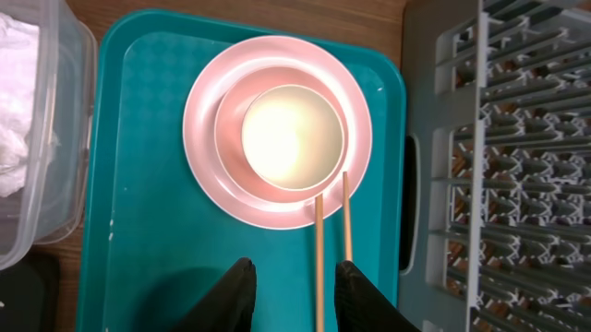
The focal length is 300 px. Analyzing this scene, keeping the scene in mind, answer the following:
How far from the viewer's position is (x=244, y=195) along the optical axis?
11.10 inches

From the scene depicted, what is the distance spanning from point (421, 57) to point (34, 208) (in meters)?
0.355

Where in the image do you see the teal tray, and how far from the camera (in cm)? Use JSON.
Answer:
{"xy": [138, 184], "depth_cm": 27.2}

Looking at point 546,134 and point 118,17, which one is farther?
point 546,134

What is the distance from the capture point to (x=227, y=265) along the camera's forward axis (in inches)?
11.47

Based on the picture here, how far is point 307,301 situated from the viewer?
0.313 metres

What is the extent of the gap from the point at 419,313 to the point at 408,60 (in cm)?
27.5

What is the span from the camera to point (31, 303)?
0.805 feet

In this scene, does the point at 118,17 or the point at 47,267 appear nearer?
the point at 47,267

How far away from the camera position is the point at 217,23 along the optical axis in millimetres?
281

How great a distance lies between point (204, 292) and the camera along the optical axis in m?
0.285

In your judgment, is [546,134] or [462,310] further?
[546,134]

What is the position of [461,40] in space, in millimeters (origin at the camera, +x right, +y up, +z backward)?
(159, 123, -288)

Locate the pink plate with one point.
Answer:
(208,120)

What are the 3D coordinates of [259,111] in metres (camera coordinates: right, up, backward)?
(-0.027, 0.040, -0.216)

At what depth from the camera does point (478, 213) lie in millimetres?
255

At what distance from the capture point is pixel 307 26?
324mm

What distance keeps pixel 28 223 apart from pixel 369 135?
0.277 m

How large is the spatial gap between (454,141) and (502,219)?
0.545 feet

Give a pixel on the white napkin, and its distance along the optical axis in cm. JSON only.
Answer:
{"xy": [14, 138], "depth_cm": 22.4}

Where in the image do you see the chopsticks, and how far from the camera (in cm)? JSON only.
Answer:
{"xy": [318, 258], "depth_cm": 29.2}
